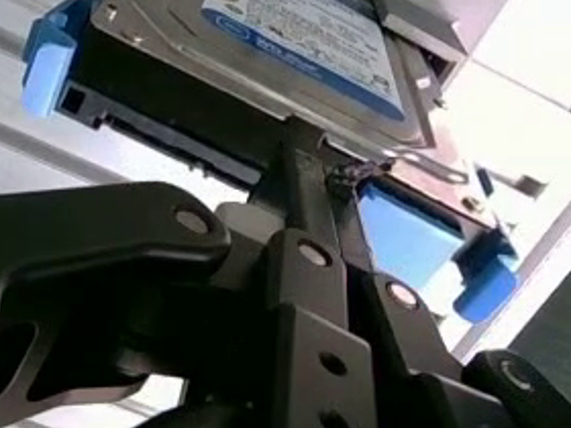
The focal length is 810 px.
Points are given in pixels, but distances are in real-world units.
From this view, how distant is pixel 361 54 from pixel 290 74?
52 millimetres

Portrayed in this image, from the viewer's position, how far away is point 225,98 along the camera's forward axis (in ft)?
0.561

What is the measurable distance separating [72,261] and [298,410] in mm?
32

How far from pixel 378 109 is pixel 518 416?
0.109m

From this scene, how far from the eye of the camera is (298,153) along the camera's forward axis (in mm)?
158

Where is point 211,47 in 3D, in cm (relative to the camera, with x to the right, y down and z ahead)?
(-1.7, -3.7, 18.0)

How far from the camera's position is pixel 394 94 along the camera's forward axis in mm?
222

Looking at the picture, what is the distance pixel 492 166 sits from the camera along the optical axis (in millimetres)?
351

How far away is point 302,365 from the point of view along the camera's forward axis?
0.089 meters

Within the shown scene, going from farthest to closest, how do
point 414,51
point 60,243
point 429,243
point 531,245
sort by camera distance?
point 531,245 → point 414,51 → point 429,243 → point 60,243

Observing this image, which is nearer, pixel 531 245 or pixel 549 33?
pixel 549 33

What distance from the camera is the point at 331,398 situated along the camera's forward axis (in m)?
0.087

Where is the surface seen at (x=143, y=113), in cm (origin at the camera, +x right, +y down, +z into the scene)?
(-3.0, -2.1, 17.3)

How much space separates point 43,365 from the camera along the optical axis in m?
0.101

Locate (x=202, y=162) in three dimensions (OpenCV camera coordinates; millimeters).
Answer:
(-18, -11, 179)

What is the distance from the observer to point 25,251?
9.1 centimetres

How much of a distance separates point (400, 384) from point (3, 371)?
0.050 metres

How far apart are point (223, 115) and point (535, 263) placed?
242 mm

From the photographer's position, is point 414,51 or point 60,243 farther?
point 414,51

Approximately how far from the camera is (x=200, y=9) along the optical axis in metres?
0.198

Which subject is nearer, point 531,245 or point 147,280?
point 147,280

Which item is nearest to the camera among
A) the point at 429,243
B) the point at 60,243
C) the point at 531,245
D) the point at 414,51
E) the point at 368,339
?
the point at 60,243
